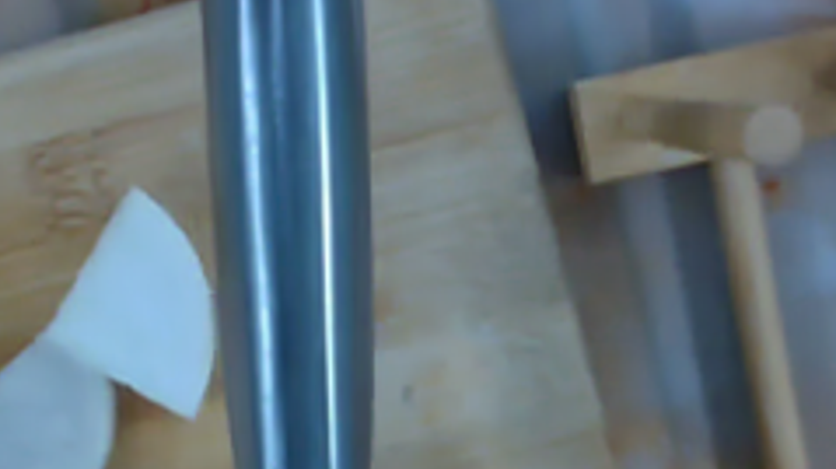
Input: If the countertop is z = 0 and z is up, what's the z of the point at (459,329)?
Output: 0.017 m
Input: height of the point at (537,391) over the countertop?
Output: 0.017 m
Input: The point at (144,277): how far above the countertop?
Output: 0.025 m
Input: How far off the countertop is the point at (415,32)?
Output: 0.016 m
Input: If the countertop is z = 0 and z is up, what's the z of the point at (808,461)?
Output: 0.000 m
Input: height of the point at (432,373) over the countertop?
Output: 0.017 m
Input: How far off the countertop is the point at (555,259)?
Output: 0.016 m
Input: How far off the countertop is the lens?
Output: 0.337 m
